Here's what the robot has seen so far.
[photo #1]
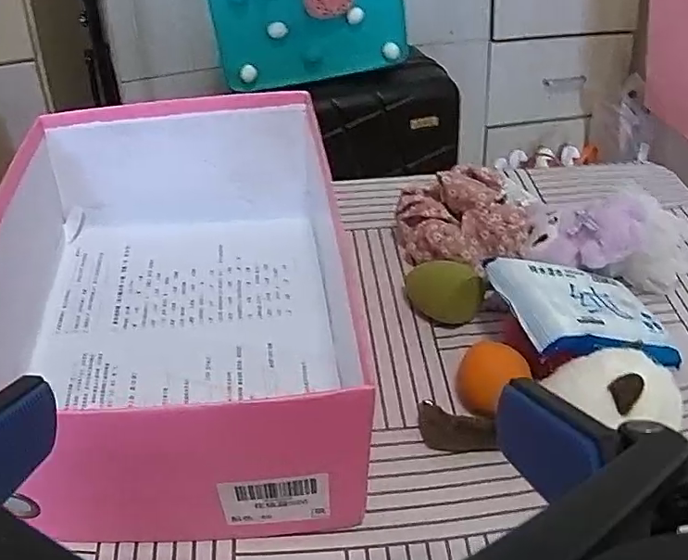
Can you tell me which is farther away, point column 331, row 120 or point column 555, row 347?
point column 331, row 120

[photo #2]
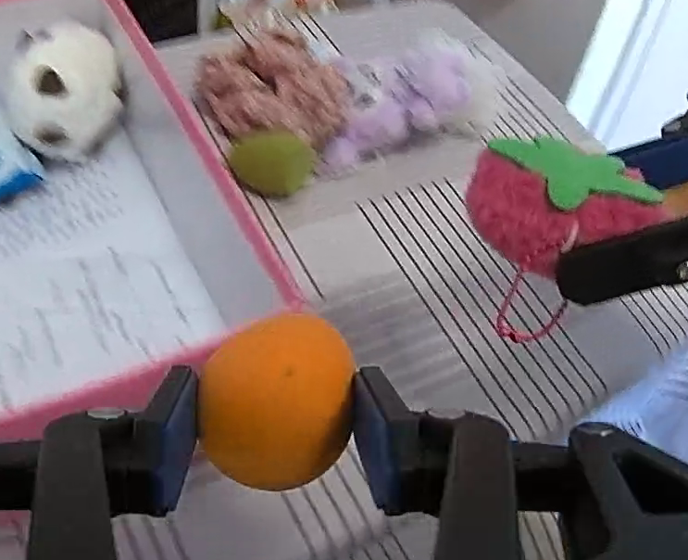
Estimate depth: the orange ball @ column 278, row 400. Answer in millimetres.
144 millimetres

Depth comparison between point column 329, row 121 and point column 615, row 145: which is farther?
point column 615, row 145

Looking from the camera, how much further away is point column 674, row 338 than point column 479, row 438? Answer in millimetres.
315 millimetres

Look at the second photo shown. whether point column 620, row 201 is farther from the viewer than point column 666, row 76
no

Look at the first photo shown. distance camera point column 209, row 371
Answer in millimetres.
416 millimetres

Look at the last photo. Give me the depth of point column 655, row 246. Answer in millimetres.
178 millimetres

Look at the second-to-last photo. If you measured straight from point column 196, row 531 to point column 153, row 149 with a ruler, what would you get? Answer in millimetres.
287 millimetres

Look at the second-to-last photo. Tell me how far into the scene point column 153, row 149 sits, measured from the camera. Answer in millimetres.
490 millimetres

